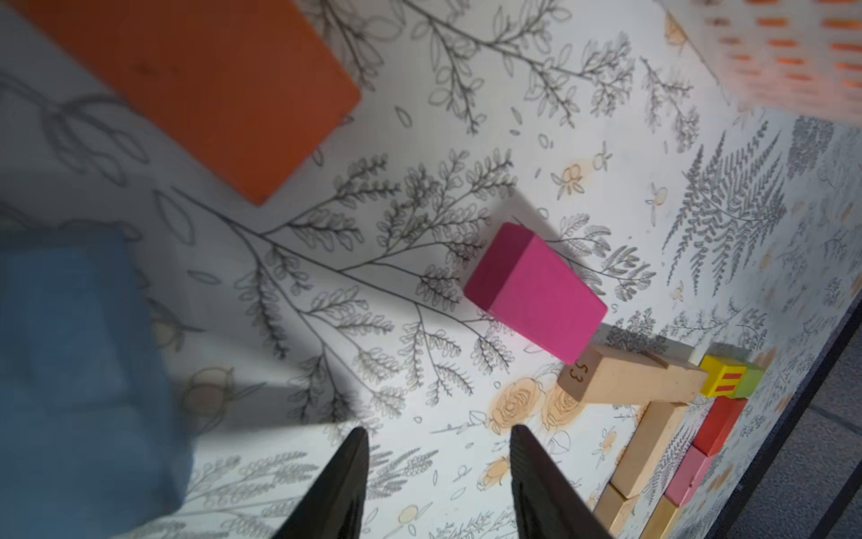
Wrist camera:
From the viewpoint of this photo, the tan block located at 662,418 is 212 mm away.
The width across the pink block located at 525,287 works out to 27 mm.
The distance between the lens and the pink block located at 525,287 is 98 mm.
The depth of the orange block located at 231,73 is 51 mm.
